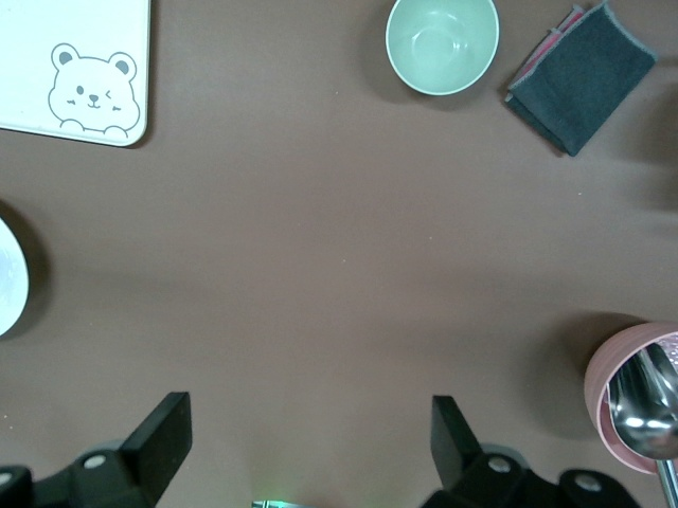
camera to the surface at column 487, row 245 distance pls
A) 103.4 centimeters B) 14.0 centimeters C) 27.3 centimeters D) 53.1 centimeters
D
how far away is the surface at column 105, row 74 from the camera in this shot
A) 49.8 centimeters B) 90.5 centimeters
A
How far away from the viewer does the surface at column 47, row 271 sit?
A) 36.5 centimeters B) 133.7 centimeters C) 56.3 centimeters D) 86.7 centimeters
C
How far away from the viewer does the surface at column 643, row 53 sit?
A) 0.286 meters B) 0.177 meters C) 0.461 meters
C
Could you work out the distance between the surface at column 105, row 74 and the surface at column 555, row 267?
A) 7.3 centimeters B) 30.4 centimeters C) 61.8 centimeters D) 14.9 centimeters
C
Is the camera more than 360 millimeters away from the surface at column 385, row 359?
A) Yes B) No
A
